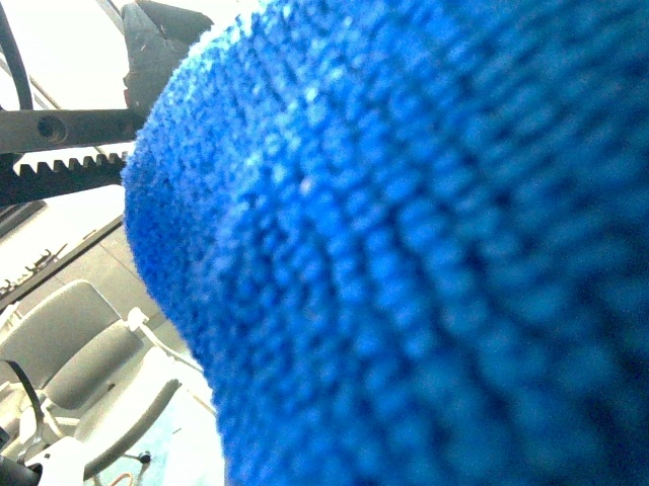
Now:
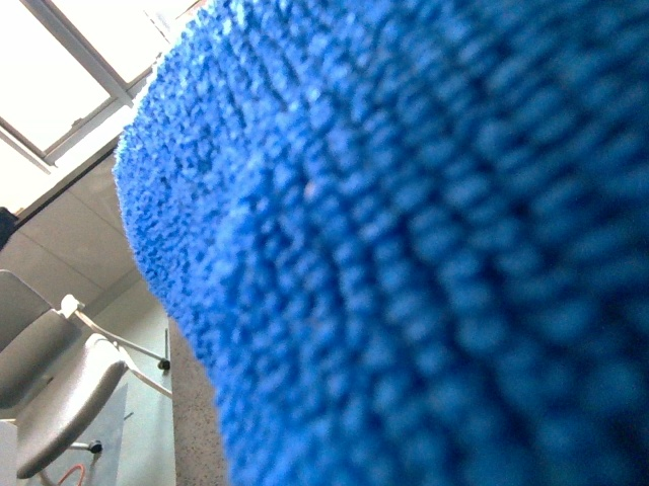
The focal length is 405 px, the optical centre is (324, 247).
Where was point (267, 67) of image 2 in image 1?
moved
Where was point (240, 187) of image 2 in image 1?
moved
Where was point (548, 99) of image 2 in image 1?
moved
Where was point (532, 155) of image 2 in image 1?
moved
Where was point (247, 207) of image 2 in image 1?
moved
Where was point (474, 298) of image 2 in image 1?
moved
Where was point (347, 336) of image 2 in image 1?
moved
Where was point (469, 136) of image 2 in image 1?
moved
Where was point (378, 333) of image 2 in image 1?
moved
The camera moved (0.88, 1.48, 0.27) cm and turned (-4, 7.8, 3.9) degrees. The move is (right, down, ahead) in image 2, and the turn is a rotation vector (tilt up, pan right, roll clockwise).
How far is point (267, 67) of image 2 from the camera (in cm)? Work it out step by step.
Match in image 1: it moved, so can't triangulate
Depth by eye ≈ 8.1 cm
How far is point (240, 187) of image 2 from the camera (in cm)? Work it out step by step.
Match in image 1: it moved, so can't triangulate
Depth by eye ≈ 7.8 cm
